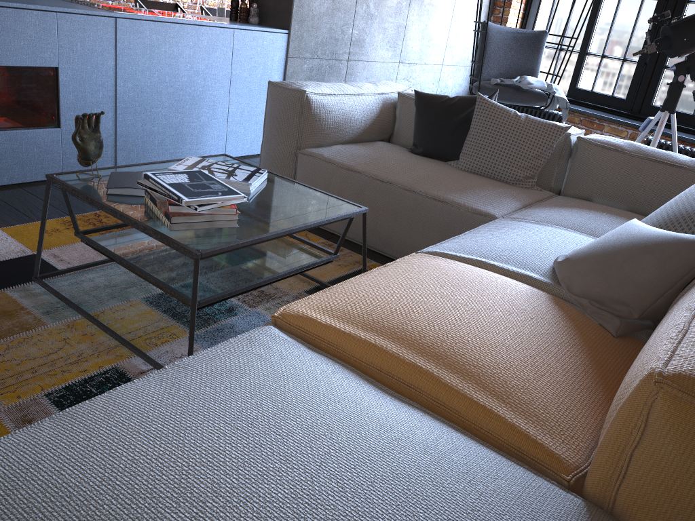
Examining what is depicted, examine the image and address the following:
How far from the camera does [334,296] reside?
1.54 meters

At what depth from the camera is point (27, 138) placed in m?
2.92

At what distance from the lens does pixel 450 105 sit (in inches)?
121

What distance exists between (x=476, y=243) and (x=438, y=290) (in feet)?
1.67

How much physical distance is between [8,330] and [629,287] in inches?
70.3

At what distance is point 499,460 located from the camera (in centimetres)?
107

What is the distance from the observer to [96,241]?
80.4 inches

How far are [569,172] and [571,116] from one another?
9.42 feet

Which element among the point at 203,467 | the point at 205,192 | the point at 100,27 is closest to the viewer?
the point at 203,467

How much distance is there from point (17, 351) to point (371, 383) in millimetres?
1107

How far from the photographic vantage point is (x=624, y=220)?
8.15ft

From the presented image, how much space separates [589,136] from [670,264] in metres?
1.62

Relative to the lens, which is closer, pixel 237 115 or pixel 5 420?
pixel 5 420

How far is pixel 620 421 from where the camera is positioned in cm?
98

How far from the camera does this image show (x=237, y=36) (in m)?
3.70

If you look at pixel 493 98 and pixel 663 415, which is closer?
pixel 663 415

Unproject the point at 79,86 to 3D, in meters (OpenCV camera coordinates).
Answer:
(-1.35, -0.90, 3.03)

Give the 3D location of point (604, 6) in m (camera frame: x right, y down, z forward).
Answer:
(16.33, -16.41, 38.26)

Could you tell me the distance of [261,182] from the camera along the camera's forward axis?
2.23 metres

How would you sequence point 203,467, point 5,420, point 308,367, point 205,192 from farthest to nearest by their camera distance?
point 205,192 → point 5,420 → point 308,367 → point 203,467

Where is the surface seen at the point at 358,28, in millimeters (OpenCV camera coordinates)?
(85, -1783, 4554)

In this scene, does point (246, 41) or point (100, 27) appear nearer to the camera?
point (100, 27)

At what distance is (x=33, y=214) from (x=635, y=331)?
2450 millimetres
